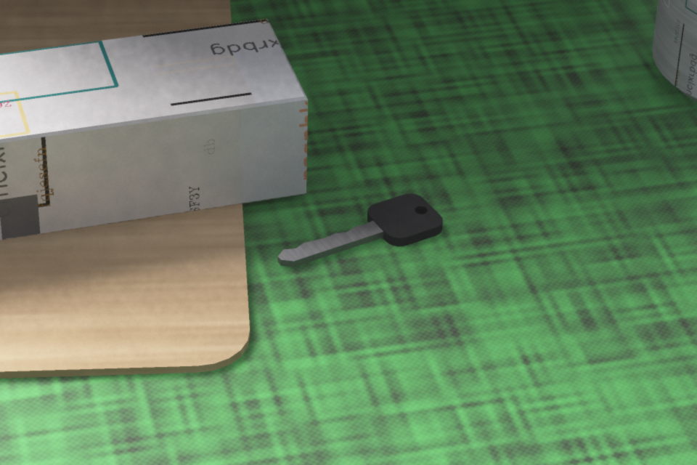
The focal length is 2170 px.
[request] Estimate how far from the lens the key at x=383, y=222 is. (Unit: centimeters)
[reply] 64.9
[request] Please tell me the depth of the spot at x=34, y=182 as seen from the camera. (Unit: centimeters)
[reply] 62.8
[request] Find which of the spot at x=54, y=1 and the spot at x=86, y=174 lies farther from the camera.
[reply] spot at x=54, y=1
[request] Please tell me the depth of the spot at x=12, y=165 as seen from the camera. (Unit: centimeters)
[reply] 62.3
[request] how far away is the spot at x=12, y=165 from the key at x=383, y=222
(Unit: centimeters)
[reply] 11.1
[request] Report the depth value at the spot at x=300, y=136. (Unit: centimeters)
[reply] 64.6
